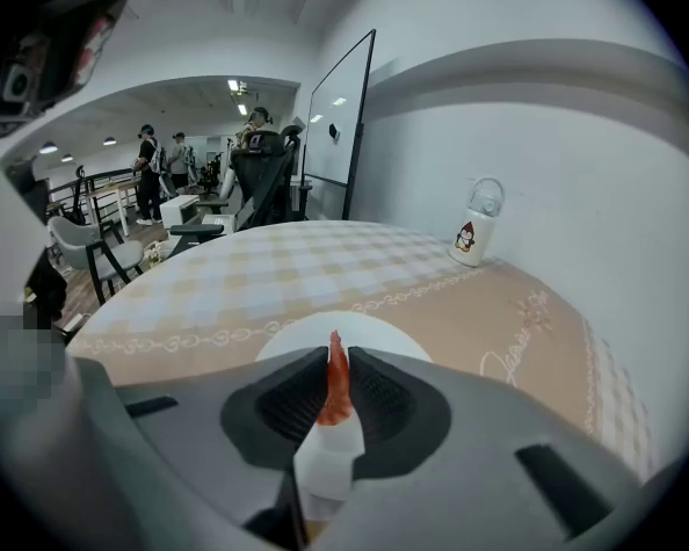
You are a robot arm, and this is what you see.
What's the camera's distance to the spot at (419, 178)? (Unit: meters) The distance from the camera to the spot at (419, 178) comes out to 0.812 m.
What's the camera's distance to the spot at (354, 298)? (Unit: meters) The distance from the camera to the spot at (354, 298) comes out to 0.228 m.
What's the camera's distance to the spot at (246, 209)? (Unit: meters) The distance from the camera to the spot at (246, 209) comes out to 0.995 m.
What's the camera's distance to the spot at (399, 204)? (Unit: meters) The distance from the camera to the spot at (399, 204) comes out to 0.989 m.
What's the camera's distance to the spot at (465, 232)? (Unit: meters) The distance from the camera to the spot at (465, 232) comes out to 0.360 m.
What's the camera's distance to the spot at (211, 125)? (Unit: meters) The distance from the camera to the spot at (211, 125) comes out to 3.268 m.
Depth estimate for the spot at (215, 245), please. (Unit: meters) The camera sees the spot at (215, 245) at a depth of 0.287 m.
